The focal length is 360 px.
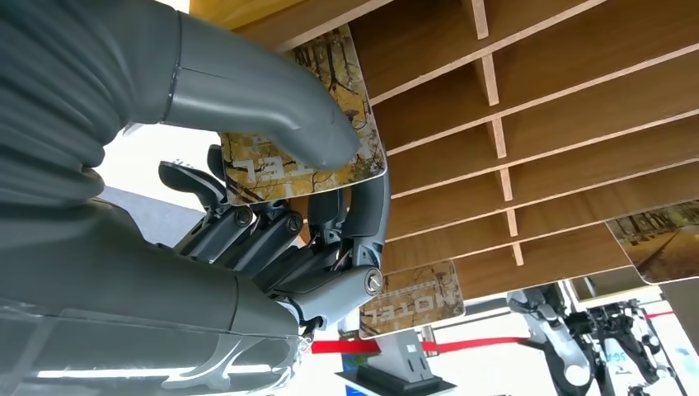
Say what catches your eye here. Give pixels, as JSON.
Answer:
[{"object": "room key", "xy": [309, 140]}]

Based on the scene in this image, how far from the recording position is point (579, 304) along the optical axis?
222.2 centimetres

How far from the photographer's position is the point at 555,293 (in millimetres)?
1864

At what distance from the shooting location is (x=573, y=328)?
1733mm

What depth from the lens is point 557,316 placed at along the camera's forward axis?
1713 millimetres
